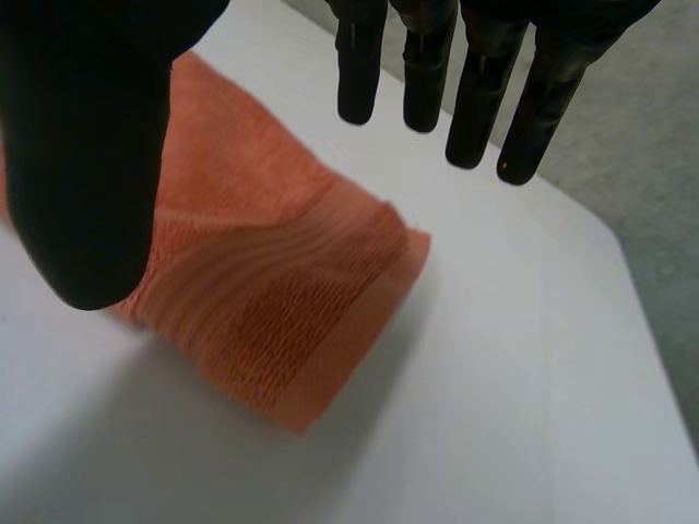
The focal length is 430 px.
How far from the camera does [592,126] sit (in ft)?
1.854

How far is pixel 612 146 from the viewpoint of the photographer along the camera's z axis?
0.567m

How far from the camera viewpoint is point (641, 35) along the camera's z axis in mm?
503

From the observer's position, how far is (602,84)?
53.9cm
